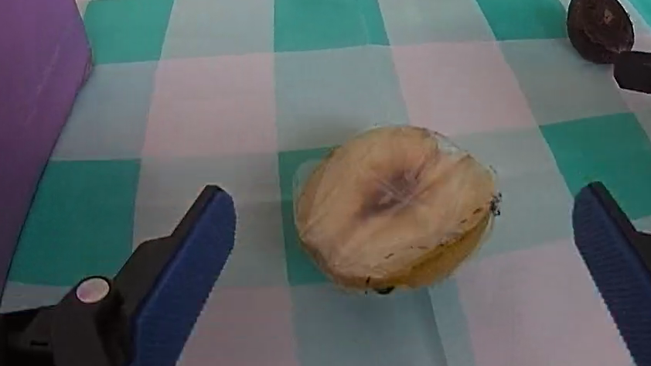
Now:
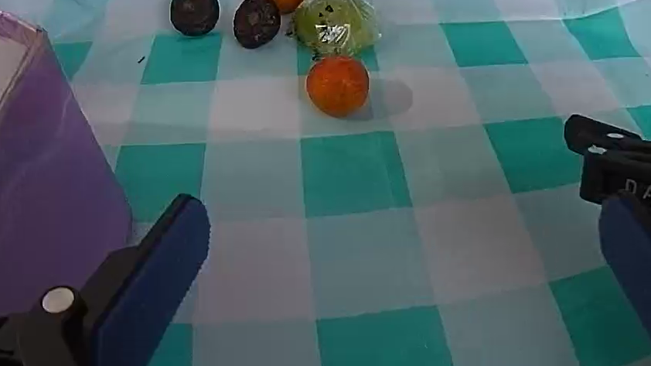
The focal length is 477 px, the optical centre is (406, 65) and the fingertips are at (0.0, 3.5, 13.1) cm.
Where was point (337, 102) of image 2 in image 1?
out of view
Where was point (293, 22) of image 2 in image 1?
out of view
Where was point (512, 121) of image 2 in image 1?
out of view
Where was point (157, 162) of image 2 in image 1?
[125, 11]
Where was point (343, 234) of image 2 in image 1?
[314, 65]
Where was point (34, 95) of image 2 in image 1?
out of view
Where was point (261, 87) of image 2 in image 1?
out of view
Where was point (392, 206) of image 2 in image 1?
[368, 44]
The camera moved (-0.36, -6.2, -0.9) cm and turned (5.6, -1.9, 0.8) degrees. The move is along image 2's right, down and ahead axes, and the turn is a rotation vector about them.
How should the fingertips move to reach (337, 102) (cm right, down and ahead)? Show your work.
Match in image 1: out of view, so can't triangulate
Depth: about 27.6 cm
Right of the camera = (x - centre x) * depth / focal length = (337 - 406) * 27.6 / 477 = -4.0 cm
Down from the camera = (y - centre y) * depth / focal length = (102 - 65) * 27.6 / 477 = 2.1 cm
From the fingertips = (right, down, depth) - fingertips = (-4.0, 2.1, 27.6) - (0.0, 3.5, 13.1) = (-4.0, -1.4, 14.5) cm
Between the fingers? no
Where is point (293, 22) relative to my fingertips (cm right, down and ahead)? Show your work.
Match in image 1: out of view, so can't triangulate
Depth: about 34.1 cm
Right of the camera = (x - centre x) * depth / focal length = (293 - 406) * 34.1 / 477 = -8.1 cm
Down from the camera = (y - centre y) * depth / focal length = (22 - 65) * 34.1 / 477 = -3.1 cm
From the fingertips = (right, down, depth) - fingertips = (-8.1, -3.1, 34.1) - (0.0, 3.5, 13.1) = (-8.1, -6.6, 21.0) cm
Between the fingers? no
